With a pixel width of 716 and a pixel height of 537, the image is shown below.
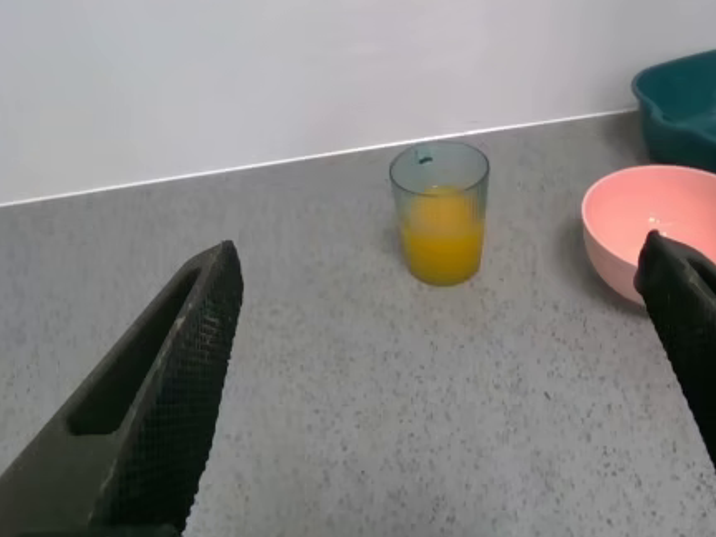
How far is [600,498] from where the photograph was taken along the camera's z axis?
33.2cm

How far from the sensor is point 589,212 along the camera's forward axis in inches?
17.46

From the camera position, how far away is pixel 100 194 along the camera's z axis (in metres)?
0.715

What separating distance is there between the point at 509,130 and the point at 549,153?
7.4 centimetres

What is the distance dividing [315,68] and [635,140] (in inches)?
15.37

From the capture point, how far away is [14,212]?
28.10 inches

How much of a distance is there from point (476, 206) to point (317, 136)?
0.314 meters

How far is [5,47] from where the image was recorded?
61.3cm

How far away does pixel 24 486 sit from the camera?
0.238 feet

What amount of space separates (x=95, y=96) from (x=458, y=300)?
489 millimetres

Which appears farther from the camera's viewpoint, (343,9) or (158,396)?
(343,9)

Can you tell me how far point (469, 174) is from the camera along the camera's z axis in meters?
0.478

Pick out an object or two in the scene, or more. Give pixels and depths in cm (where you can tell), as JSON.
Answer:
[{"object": "bowl", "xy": [680, 229]}, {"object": "cup", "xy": [440, 212], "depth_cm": 43.2}]

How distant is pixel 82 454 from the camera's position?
0.076m

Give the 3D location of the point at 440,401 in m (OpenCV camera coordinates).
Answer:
(0.064, 0.102, 0.405)

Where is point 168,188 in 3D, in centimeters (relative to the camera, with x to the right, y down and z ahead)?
(-23.8, -10.2, 70.0)

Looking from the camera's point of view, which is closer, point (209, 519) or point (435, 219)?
point (209, 519)

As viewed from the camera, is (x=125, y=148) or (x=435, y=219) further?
(x=125, y=148)
